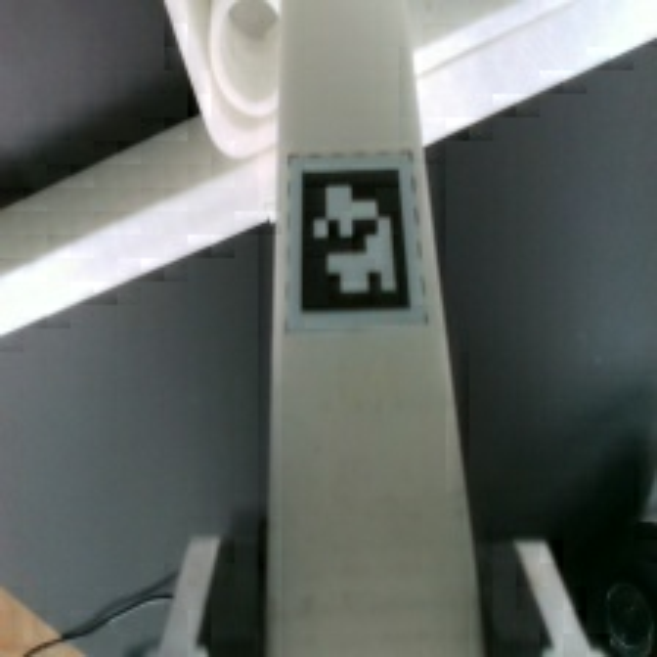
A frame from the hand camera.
The camera is separated from the surface at (109, 473) by 35cm.
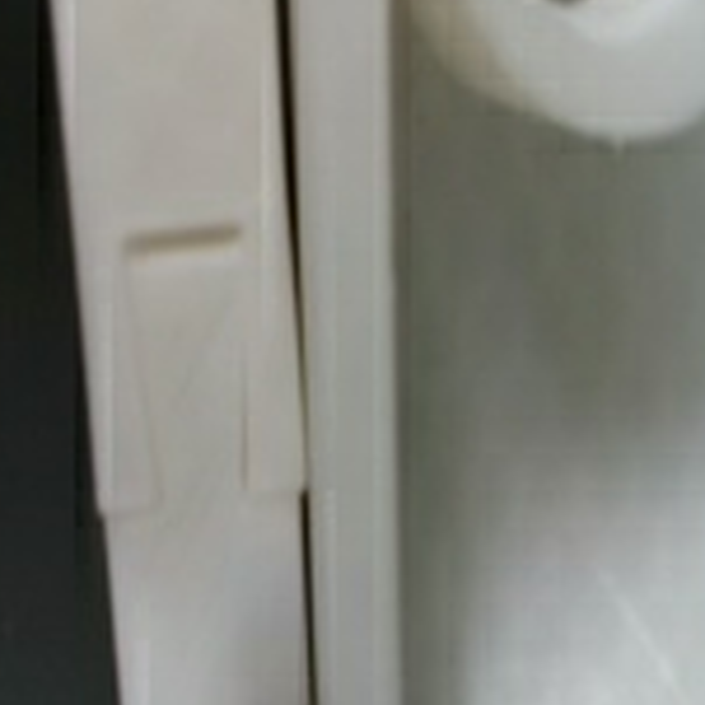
The camera is separated from the surface at (217, 165) by 7cm.
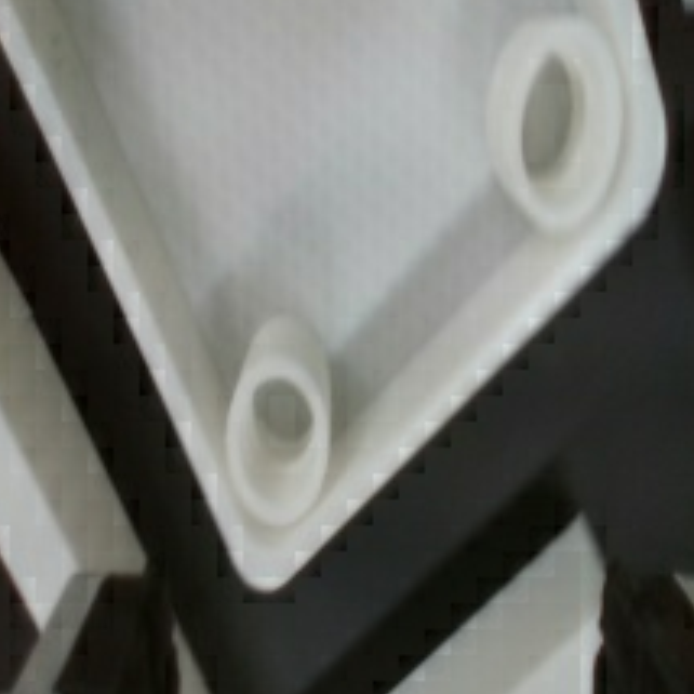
The camera is separated from the surface at (646, 34) by 17cm.
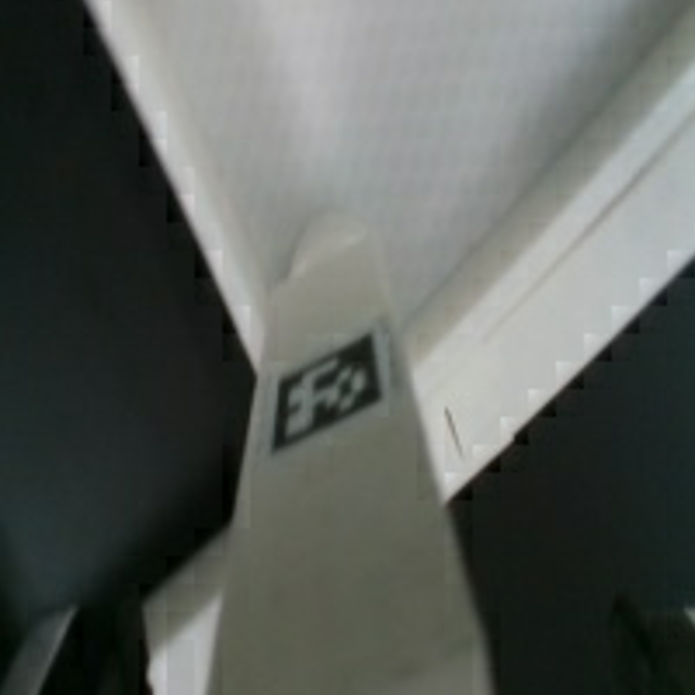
The camera is separated from the surface at (71, 595) by 21cm.
